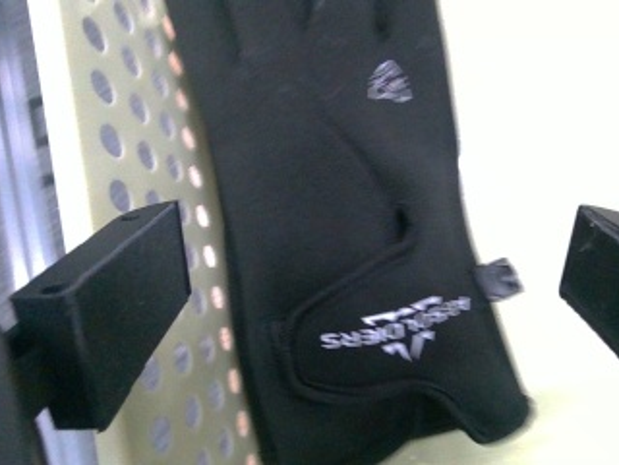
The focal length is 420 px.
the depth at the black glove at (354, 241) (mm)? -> about 131 mm
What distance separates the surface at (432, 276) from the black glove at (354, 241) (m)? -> about 0.027 m
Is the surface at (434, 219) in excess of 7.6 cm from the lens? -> yes
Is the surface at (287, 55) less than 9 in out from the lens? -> yes
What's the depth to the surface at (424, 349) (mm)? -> about 128 mm
